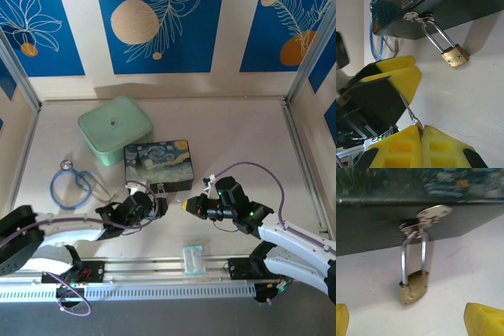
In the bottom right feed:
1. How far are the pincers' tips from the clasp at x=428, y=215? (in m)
About 0.059 m.
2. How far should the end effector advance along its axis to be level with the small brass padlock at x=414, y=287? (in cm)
About 3.6 cm.
